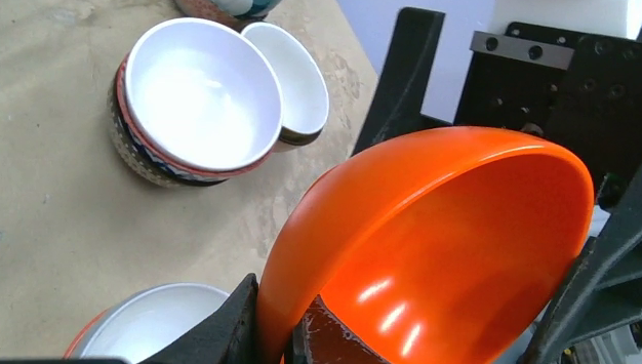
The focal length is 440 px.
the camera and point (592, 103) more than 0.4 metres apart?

no

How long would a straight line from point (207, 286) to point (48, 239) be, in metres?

0.12 metres

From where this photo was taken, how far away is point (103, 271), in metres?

0.30 metres

